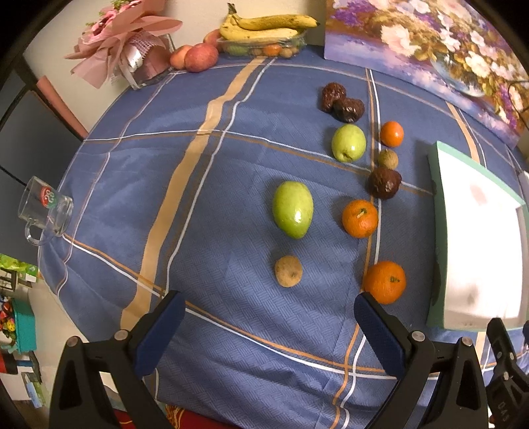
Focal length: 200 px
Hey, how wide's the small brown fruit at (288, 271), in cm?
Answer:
Approximately 2.4 cm
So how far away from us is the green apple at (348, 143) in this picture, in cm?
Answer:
Approximately 18.5 cm
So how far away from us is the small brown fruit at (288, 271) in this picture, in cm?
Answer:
Approximately 16.6 cm
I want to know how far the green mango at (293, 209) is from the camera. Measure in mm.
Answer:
Approximately 166 mm
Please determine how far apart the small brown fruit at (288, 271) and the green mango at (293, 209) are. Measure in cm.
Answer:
Approximately 5.2 cm
